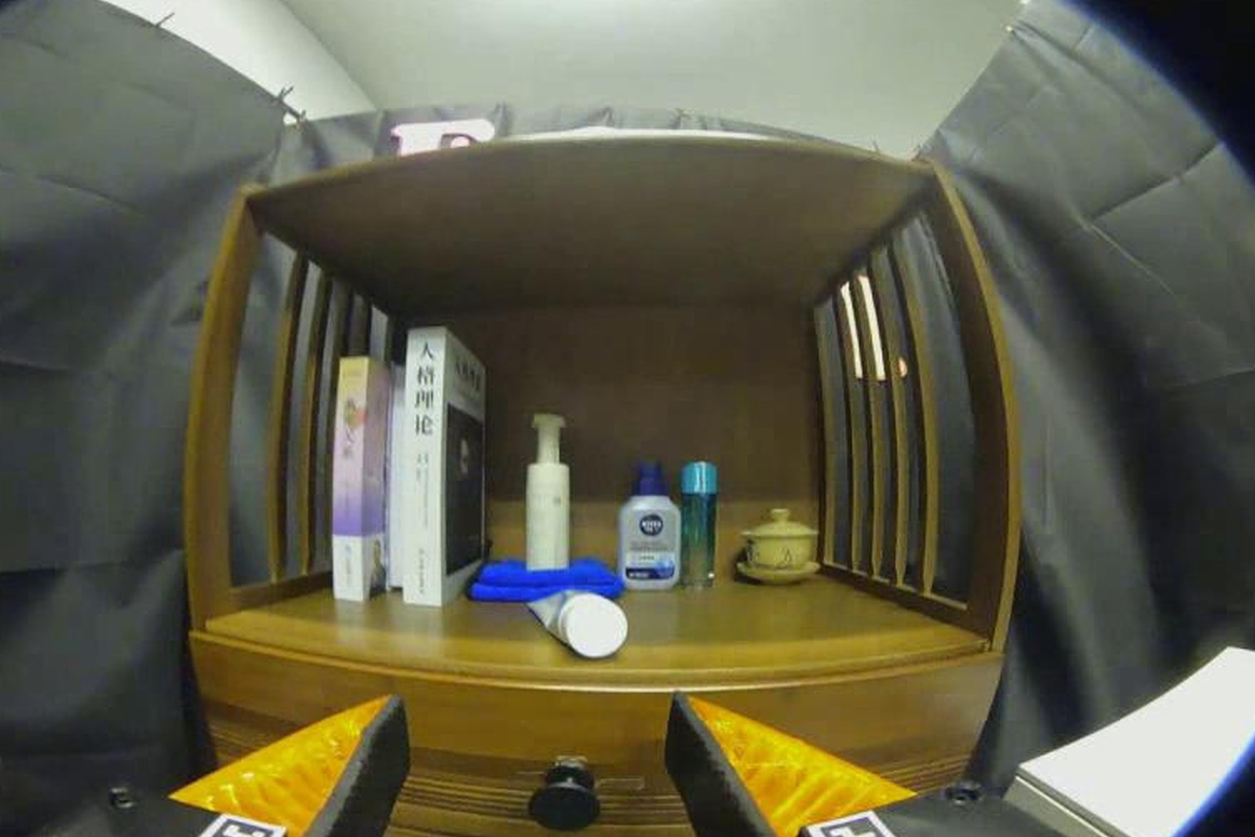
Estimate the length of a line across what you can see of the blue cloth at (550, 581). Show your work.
True span: about 13.2 cm
Endpoints: (473, 581), (623, 581)
Span in the image = 623 - 473 = 150 px
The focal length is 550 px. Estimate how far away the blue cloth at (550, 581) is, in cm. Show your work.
Distance from the camera = focal length * true span / span in the image = 550 * 13.2 / 150 = 48.4 cm
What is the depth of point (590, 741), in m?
0.265
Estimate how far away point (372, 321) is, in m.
0.578
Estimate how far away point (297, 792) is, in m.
0.086
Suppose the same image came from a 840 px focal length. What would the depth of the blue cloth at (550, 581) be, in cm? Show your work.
Distance from the camera = focal length * true span / span in the image = 840 * 13.2 / 150 = 73.9 cm
